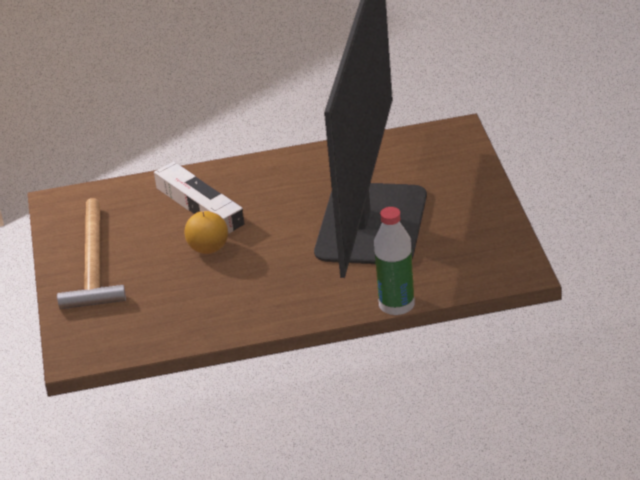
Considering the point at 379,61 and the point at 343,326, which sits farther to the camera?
the point at 379,61

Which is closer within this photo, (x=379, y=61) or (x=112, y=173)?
(x=379, y=61)

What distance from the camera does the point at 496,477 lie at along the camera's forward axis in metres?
3.311

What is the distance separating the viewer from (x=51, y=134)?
4401 millimetres

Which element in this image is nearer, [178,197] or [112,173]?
[178,197]

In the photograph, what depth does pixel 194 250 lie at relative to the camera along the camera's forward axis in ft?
9.496

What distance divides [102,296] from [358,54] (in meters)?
0.582

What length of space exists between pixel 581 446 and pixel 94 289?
1092mm

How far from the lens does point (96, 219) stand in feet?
9.764

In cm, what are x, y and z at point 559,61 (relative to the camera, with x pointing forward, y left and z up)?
(447.4, -63.1, 47.0)

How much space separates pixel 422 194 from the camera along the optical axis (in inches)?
117.14

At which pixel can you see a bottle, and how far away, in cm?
[394,264], 267.7 cm

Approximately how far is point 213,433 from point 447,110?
1251mm

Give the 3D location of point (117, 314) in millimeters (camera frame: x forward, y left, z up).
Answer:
(2800, 334, -123)

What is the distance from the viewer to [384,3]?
2.931m

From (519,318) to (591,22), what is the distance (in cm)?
124.6

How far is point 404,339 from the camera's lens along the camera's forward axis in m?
3.654

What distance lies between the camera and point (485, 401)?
3481 millimetres

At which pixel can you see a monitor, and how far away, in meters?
[359, 147], 2.754 meters
